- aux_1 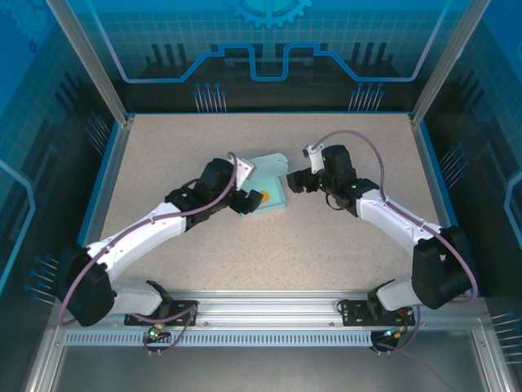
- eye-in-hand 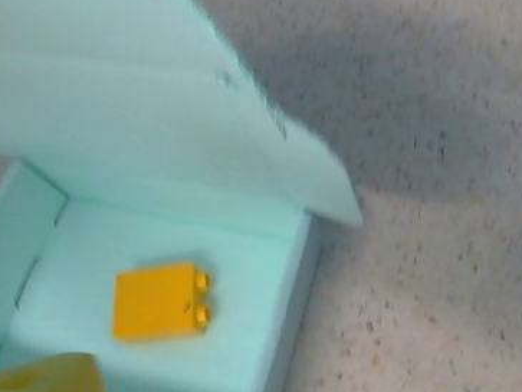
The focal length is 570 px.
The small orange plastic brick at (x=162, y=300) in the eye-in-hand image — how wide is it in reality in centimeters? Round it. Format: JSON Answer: {"result_cm": 4}
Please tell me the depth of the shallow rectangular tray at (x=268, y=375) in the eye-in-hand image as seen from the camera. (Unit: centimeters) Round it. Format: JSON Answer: {"result_cm": 21}
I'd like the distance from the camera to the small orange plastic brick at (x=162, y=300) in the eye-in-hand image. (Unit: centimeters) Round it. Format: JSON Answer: {"result_cm": 26}
